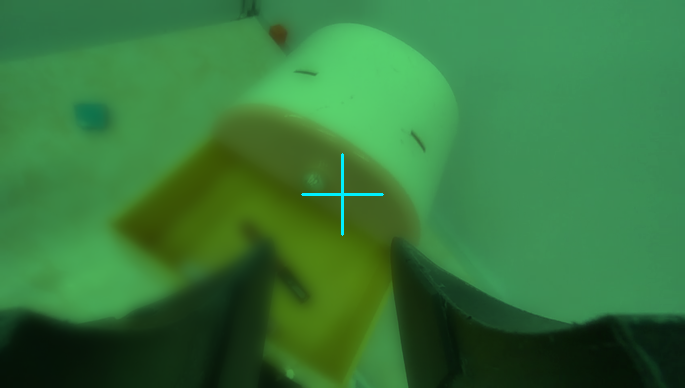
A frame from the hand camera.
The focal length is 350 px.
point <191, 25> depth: 68.7 cm
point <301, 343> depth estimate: 32.8 cm
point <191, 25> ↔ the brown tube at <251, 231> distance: 53.7 cm
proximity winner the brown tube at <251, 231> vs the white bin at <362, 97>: the white bin
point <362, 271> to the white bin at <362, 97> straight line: 18.9 cm
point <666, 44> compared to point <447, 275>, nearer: point <447, 275>
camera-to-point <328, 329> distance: 34.2 cm
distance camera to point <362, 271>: 38.3 cm
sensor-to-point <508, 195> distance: 47.3 cm
